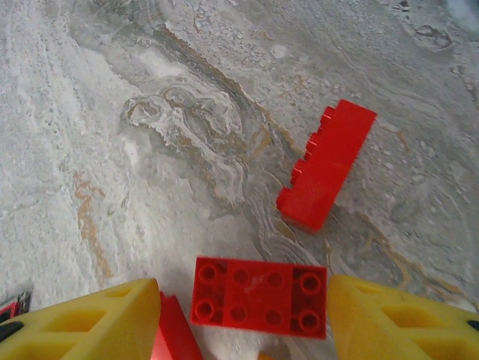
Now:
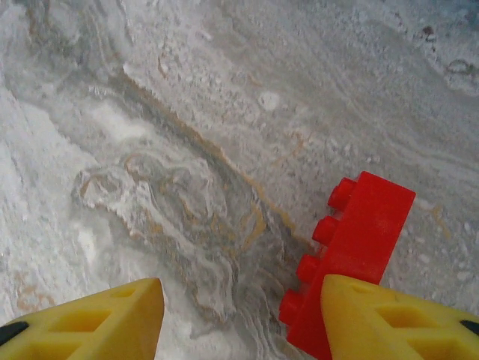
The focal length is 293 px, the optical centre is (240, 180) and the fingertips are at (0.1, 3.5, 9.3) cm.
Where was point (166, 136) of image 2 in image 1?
[197, 75]
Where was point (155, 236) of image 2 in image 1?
[185, 146]
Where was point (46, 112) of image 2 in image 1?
[102, 55]
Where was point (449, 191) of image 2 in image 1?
[411, 119]
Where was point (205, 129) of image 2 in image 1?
[228, 70]
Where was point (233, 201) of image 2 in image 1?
[247, 122]
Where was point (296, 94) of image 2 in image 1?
[299, 47]
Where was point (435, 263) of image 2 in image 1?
[397, 169]
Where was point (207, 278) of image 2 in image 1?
[224, 177]
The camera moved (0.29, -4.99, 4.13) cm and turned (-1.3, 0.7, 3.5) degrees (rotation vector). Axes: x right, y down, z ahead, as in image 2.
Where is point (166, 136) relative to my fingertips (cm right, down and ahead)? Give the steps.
In image 1: (197, 75)
Lens distortion: small
Without the rotation = (197, 75) rotated by (1.3, -0.7, -3.5) degrees = (186, 70)
Disparity in y = 70 - 136 = -66 px
Pixels from centre = 70 - 180 = -110 px
Depth = (focal length × move down - pixels from centre × move ahead) / disparity = (293 × (-4.99) - (-110) × 4.13) / (-66) = (-1462.07 - (-454.3)) / (-66) = -1007.77 / (-66) = 15.3 cm
Right of the camera = (x - centre x) × depth / focal length = (166 - 240) × 15.3 / 293 = -3.9 cm
Down from the camera = (y - centre y) × depth / focal length = (136 - 180) × 15.3 / 293 = -2.3 cm
From the fingertips = (right, down, depth) - fingertips = (-3.9, -2.3, 15.3) - (0.1, 3.5, 9.3) = (-4.0, -5.8, 6.0) cm
Would the fingertips close on that exact spot? no
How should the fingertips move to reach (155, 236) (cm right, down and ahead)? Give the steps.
In image 1: (185, 146)
Lens distortion: small
Without the rotation = (185, 146) rotated by (1.3, -0.7, -3.5) degrees = (179, 143)
Disparity in y = 143 - 236 = -93 px
Pixels from centre = 143 - 180 = -37 px
Depth = (focal length × move down - pixels from centre × move ahead) / disparity = (293 × (-4.99) - (-37) × 4.13) / (-93) = (-1462.07 - (-152.81)) / (-93) = -1309.26 / (-93) = 14.1 cm
Right of the camera = (x - centre x) × depth / focal length = (155 - 240) × 14.1 / 293 = -4.1 cm
Down from the camera = (y - centre y) × depth / focal length = (236 - 180) × 14.1 / 293 = 2.7 cm
From the fingertips = (right, down, depth) - fingertips = (-4.1, 2.7, 14.1) - (0.1, 3.5, 9.3) = (-4.2, -0.8, 4.8) cm
Would the fingertips close on that exact spot? no
